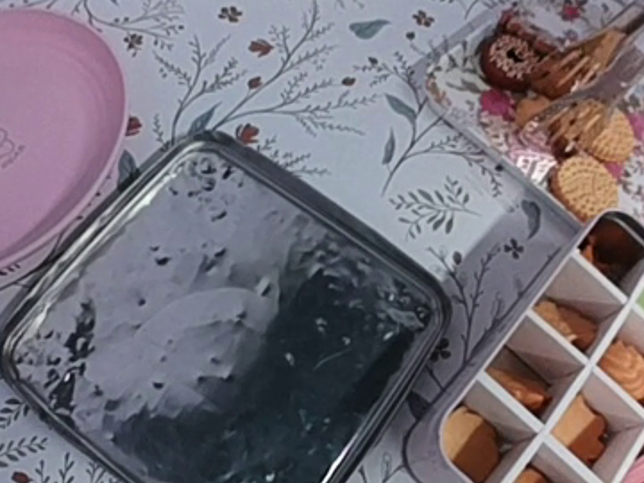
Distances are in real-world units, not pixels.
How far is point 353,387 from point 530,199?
0.559 feet

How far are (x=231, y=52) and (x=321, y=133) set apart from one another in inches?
3.46

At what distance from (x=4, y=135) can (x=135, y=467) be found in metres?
0.217

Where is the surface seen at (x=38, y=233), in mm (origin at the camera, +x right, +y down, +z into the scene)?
(-155, -6, 310)

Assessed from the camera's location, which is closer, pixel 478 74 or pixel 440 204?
pixel 440 204

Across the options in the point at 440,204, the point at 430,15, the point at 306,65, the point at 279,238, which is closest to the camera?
the point at 279,238

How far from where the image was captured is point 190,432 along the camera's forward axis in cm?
28.3

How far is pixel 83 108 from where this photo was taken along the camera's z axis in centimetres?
35.4

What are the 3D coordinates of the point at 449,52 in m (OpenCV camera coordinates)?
(0.086, -0.130, 0.399)

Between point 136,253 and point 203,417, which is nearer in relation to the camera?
point 203,417

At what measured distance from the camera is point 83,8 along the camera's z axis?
15.83 inches

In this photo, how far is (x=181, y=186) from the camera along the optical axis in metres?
0.342

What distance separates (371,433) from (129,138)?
0.727 feet

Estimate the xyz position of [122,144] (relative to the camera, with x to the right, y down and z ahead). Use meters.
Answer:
(-0.120, -0.060, 0.354)

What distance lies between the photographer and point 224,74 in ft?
1.269

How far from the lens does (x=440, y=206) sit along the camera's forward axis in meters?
0.362

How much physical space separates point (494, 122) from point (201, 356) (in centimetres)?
24.3

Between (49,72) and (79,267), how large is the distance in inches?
5.58

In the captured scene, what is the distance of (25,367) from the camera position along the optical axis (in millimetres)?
285

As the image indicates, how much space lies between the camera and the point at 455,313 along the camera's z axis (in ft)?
1.090

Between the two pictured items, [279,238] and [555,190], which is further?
[555,190]

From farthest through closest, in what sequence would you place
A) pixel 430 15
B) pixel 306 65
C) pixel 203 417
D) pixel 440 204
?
pixel 430 15 > pixel 306 65 > pixel 440 204 > pixel 203 417

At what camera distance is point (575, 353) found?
27.6 centimetres
